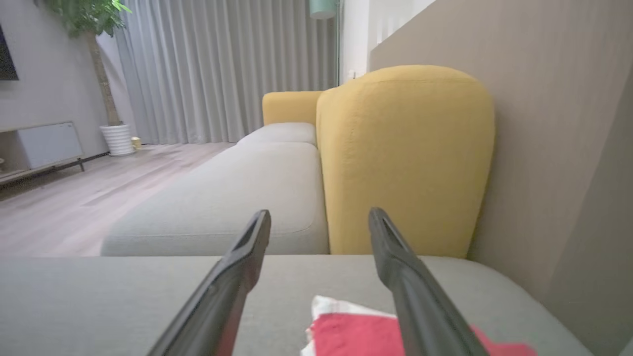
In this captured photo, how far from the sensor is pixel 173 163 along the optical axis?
8.257ft

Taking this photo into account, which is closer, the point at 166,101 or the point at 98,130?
the point at 98,130

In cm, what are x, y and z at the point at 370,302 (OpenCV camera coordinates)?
(6.9, 13.5, 31.3)

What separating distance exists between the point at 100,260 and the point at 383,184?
52.5 centimetres

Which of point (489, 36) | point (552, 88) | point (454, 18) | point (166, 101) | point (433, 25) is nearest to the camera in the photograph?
point (552, 88)

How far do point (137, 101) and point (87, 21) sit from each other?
3.692 ft

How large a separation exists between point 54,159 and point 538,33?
3.14 meters

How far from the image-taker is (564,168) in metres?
0.34

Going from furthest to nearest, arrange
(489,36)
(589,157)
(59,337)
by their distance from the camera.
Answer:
(489,36)
(589,157)
(59,337)

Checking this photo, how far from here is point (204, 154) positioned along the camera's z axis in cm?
290.2

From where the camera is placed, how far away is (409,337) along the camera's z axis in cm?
6.5

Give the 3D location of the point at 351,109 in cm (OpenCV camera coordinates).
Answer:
(6.3, -16.3, 44.9)

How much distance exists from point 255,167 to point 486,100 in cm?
75.4

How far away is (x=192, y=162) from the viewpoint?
8.472ft

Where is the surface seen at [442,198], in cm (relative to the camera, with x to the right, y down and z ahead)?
(24.1, 0.2, 46.8)

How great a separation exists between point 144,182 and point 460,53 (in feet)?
7.41

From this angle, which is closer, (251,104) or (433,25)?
(433,25)

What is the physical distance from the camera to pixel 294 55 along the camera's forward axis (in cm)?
331.4

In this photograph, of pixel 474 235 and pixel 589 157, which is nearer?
pixel 589 157

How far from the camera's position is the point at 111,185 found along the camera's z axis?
1918 mm

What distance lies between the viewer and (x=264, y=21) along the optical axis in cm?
316.0

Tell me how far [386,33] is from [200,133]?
10.034 feet

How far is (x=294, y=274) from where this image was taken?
0.37 meters
